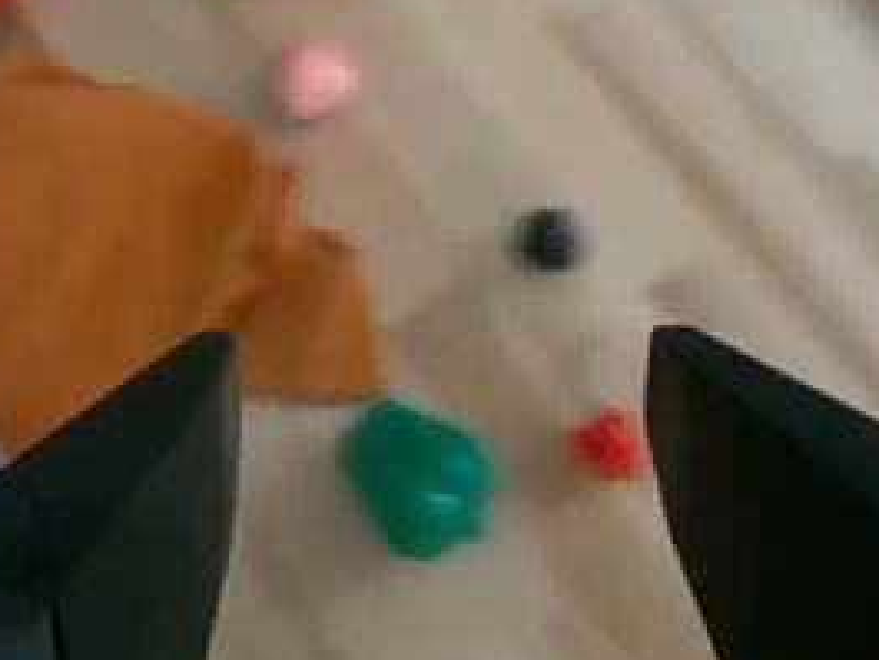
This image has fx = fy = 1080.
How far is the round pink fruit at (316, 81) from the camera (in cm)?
42.7
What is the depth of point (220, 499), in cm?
9.4
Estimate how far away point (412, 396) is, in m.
0.401
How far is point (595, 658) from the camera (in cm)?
37.5
